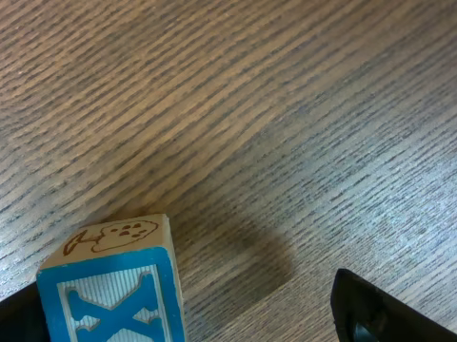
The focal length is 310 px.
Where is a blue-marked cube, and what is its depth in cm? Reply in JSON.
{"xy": [107, 278], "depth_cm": 6.8}
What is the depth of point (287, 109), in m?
0.100
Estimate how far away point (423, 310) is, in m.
0.116
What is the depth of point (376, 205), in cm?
10.8
